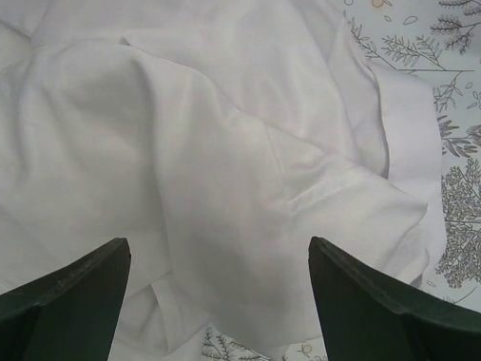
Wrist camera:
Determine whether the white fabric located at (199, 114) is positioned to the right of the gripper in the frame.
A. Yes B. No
B
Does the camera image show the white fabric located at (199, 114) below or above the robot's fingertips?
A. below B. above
B
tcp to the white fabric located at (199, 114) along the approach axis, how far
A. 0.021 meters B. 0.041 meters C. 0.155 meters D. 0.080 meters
D
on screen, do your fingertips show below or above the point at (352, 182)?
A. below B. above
A
